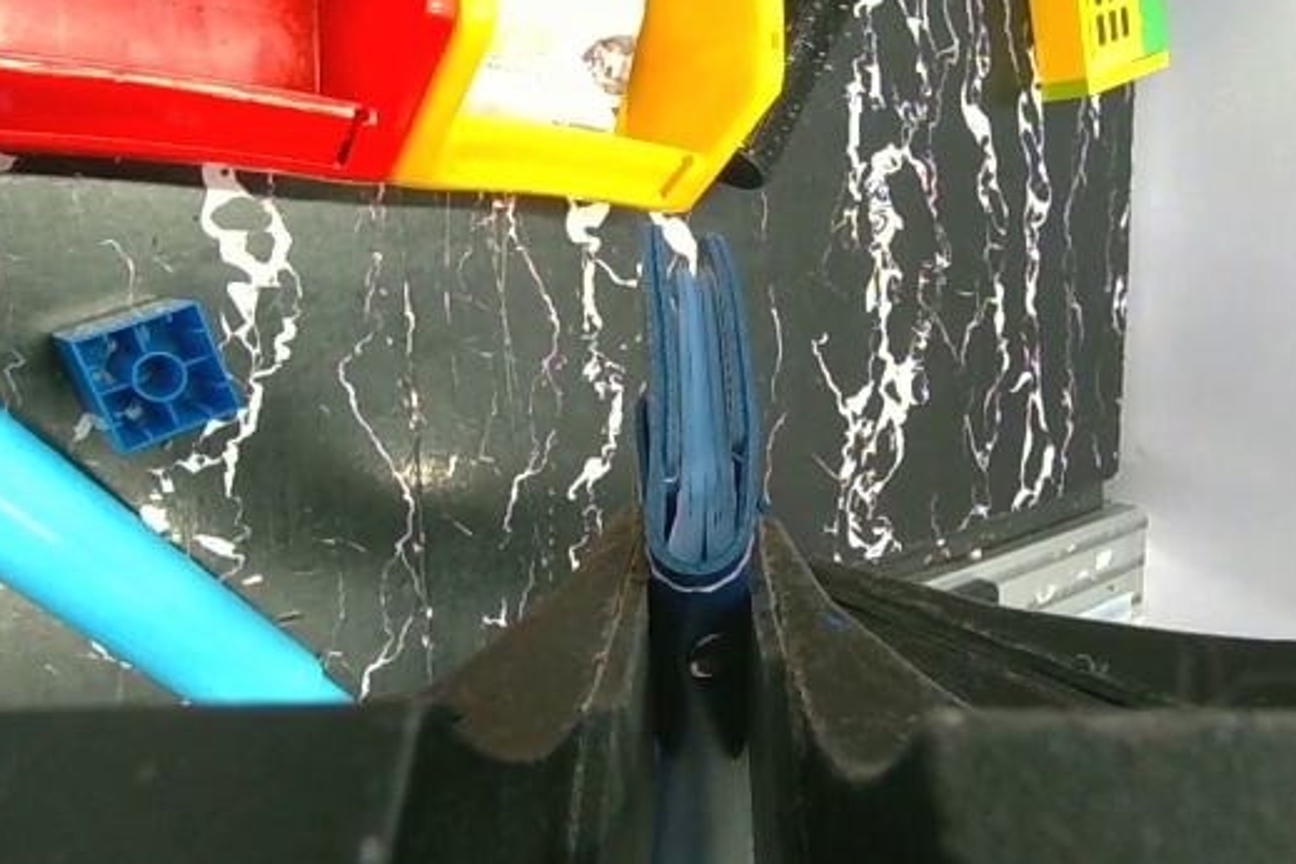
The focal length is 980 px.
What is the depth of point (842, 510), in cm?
50.7
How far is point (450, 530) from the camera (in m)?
0.36
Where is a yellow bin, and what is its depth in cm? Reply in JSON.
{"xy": [707, 68], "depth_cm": 35.2}
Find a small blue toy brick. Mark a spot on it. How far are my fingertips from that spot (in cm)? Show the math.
Where the fingertips would meet: at (701, 539), depth ≈ 14.9 cm
Small blue toy brick: at (146, 368), depth ≈ 26.2 cm
Forward = object depth - fingertip depth = 26.2 - 14.9 = 11.3 cm
Right of the fingertips ≈ -15.1 cm
Down from the fingertips ≈ -3.2 cm
Total distance = √(forward² + right² + down²) = √(11.3² + (-15.1)² + (-3.2)²) = 19.1 cm
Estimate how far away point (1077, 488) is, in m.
0.66
